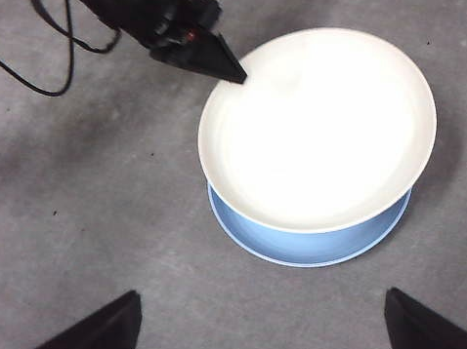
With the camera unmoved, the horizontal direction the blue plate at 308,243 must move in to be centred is left.
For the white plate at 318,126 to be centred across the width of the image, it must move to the left.
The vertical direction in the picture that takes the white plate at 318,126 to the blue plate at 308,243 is down.
